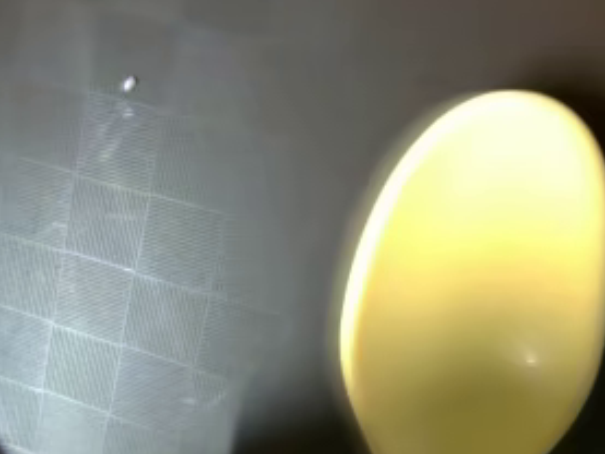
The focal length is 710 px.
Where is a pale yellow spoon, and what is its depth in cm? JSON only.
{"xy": [477, 289], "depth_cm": 9.5}
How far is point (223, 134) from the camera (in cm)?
10.3
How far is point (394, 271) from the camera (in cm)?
9.6
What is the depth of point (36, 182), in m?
0.11
